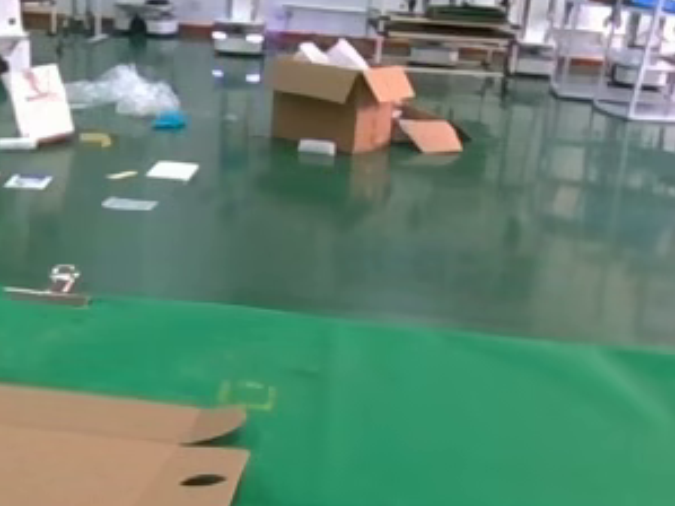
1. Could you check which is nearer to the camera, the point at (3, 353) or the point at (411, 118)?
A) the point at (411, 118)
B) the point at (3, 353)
B)
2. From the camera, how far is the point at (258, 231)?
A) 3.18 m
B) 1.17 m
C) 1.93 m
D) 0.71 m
A)
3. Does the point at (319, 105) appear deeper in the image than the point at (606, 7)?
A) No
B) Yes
A)
